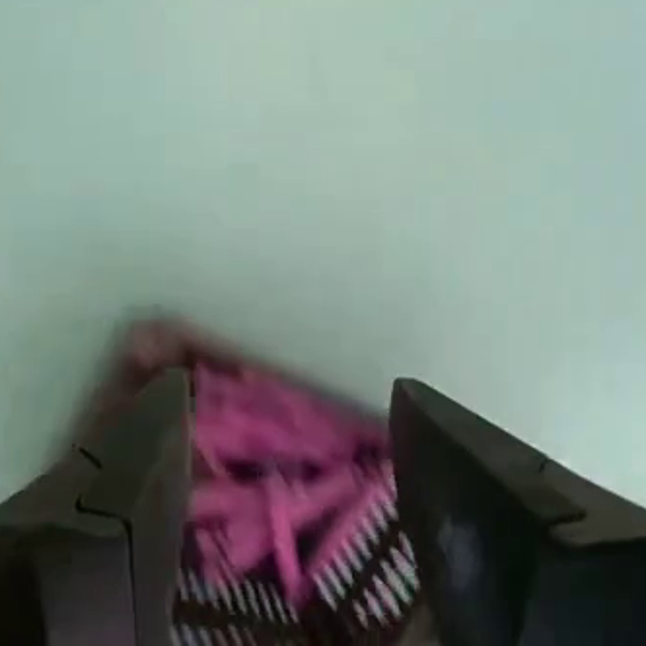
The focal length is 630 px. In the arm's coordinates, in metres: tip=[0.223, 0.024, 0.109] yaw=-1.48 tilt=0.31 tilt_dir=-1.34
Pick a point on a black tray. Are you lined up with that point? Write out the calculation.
Black tray: at (378, 573)
Spot straight below the gripper: (167, 253)
Gap right in the picture ≈ 0.070 m
Gap up in the picture ≈ -0.123 m
Picture right, in the arm's axes = (cos(yaw), sin(yaw)) = (cos(-1.48), sin(-1.48)) = (0.091, -0.996)
Picture up, in the arm's axes = (-sin(yaw), cos(yaw)) = (0.996, 0.091)
Move = gap right * picture right + gap up * picture up = 0.070 * (0.091, -0.996) + (-0.123) * (0.996, 0.091) = (-0.116, -0.081) m
Goal = tip + move = (0.223, 0.024) + (-0.116, -0.081) = (0.107, -0.057) m
Length of the move = sqrt((-0.116)^2 + (-0.081)^2) = 0.141 m
Lined up (within 0.02 m)? 0.141 >= 0.02, so no
